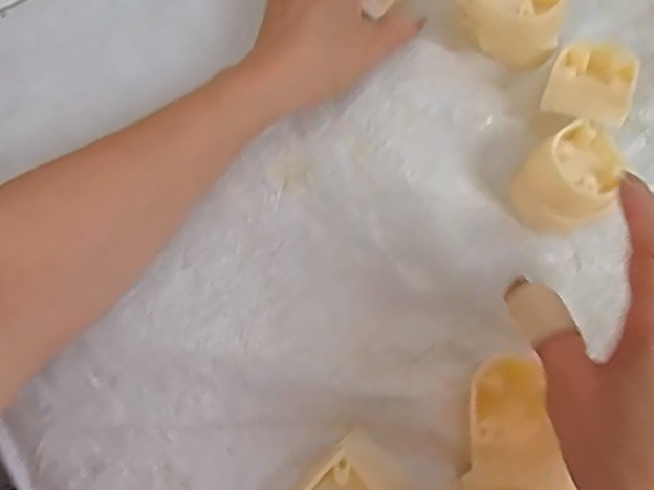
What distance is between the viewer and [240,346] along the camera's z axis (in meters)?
0.35

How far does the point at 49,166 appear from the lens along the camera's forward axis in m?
0.31

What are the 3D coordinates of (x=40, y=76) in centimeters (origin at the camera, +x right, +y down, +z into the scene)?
(-17.6, -10.3, 38.6)

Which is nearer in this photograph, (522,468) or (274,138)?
(522,468)

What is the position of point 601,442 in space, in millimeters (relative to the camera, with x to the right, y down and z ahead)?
(95, 68, 238)

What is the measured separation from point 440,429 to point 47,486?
20.4cm

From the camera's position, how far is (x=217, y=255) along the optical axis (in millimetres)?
368

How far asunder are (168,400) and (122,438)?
3.0 cm

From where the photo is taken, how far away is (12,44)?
38.7cm

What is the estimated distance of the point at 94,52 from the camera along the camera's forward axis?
39.1 cm

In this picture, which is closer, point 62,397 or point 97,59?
point 62,397

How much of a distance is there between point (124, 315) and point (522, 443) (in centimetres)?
21.3

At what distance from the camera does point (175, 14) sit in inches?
15.91

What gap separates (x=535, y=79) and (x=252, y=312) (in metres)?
0.23

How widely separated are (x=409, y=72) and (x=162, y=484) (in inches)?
10.49

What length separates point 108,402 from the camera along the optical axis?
348 mm

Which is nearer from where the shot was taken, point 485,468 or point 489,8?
point 485,468

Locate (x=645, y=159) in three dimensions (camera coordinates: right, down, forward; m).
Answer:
(0.195, -0.053, 0.397)

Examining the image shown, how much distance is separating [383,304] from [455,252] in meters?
0.05

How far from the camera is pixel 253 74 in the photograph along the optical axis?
0.34 metres

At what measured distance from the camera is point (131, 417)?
1.142 feet
